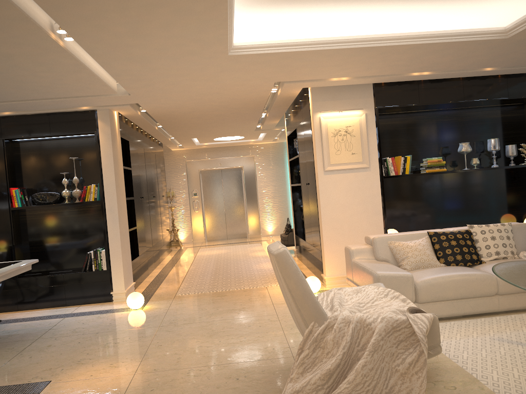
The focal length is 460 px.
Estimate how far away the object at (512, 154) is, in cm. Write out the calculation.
Edges: (510, 144), (512, 165)
True span ~ 31.1 cm
Apparent span = sqrt((512 - 510)**2 + (165 - 144)**2) = 21 px
Distance = focal length * true span / apparent span = 460 * 31.1 / 21 = 681.2 cm
